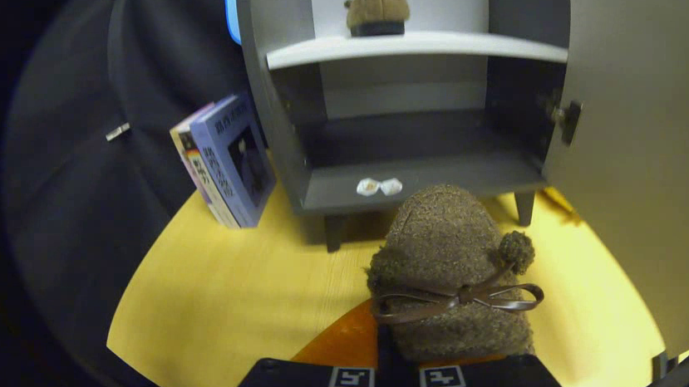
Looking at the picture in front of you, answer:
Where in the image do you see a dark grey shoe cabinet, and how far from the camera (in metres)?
(277, 41), 0.255 metres

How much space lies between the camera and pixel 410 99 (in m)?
0.547

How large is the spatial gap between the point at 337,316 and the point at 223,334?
0.189 m

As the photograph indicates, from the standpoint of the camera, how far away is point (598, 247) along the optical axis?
1.026ft

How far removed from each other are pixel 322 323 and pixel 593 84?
0.473 metres

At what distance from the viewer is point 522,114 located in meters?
0.354

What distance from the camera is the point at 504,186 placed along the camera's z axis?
0.318 meters

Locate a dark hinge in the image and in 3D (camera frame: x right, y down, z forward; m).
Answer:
(568, 120), at (0.252, -0.098, 0.225)

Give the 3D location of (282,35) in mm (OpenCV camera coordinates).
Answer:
(-85, -212, 269)

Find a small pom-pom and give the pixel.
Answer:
(515, 251)

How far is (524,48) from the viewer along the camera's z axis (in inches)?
7.96

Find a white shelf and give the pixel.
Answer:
(414, 47)

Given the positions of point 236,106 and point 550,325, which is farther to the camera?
point 236,106

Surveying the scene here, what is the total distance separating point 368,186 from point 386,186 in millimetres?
23

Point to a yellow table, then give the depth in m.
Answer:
(227, 297), 0.394 m

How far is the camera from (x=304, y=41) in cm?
36.4

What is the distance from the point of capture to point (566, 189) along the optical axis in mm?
255

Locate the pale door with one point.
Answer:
[660,149]

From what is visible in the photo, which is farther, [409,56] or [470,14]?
[409,56]

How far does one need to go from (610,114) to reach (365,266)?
15.77 inches

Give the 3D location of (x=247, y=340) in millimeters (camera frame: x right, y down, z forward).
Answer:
(-157, 245, 331)

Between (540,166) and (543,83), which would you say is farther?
(540,166)

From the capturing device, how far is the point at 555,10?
0.603 ft
